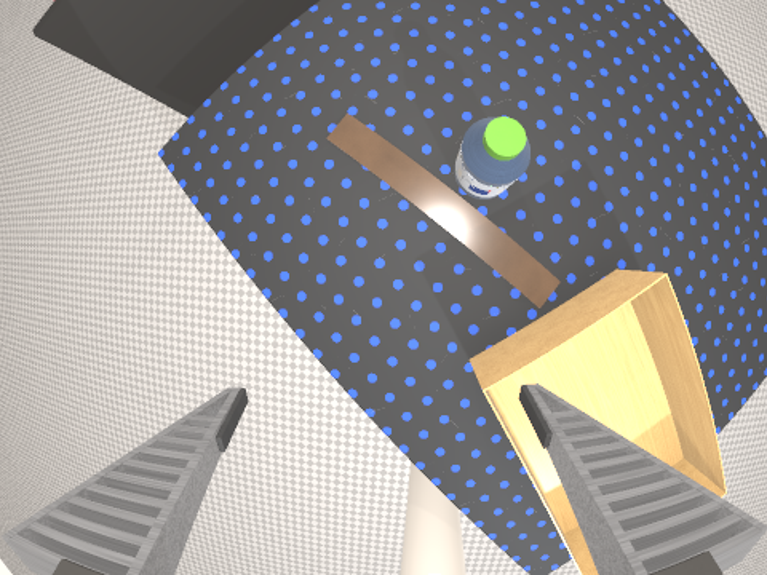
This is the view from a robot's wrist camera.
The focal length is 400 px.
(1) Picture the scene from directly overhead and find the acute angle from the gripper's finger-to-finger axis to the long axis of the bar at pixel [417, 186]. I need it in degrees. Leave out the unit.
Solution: 39
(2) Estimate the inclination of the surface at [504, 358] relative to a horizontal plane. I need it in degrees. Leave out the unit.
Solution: 90
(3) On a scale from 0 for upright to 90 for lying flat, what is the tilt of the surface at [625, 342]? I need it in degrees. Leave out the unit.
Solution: 90
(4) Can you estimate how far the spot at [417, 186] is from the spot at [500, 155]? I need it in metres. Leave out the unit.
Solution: 0.131
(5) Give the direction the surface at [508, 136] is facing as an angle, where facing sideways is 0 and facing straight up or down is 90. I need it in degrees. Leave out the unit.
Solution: 90
